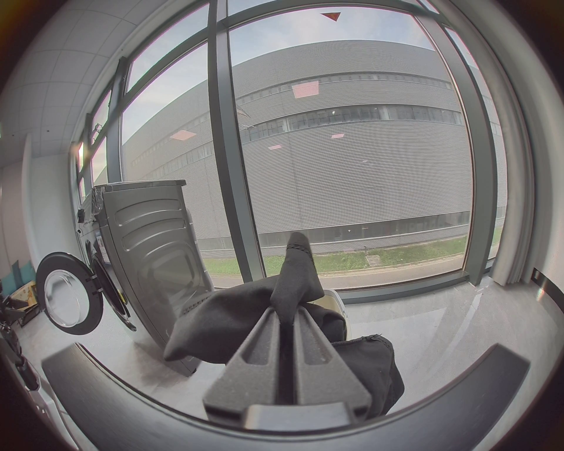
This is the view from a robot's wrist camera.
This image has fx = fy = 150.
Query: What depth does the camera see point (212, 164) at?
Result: 85.5cm from the camera.
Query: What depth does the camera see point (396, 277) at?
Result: 79.3cm from the camera.
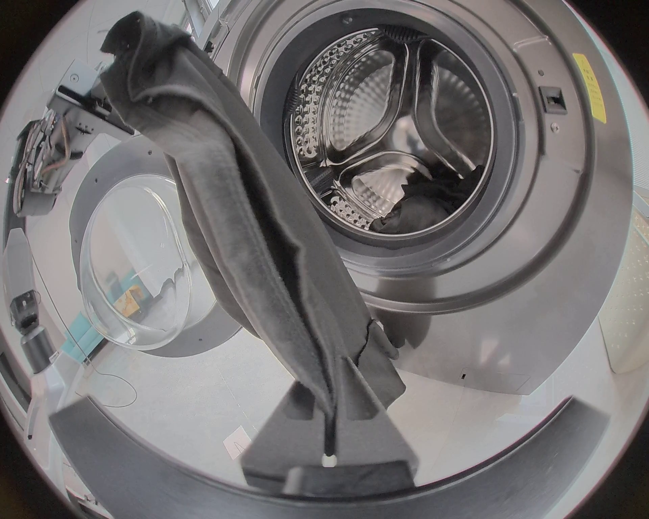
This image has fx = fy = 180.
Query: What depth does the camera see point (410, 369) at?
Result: 32.7cm from the camera.
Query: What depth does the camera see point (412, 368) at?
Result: 32.2cm from the camera.
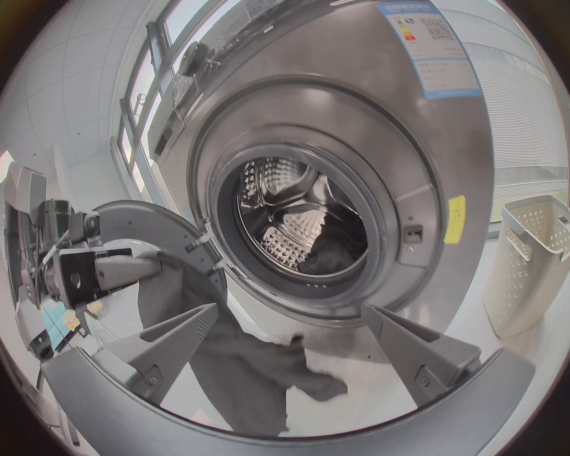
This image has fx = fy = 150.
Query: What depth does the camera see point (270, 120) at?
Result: 15.9cm from the camera.
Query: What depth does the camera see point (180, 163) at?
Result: 26.9cm from the camera.
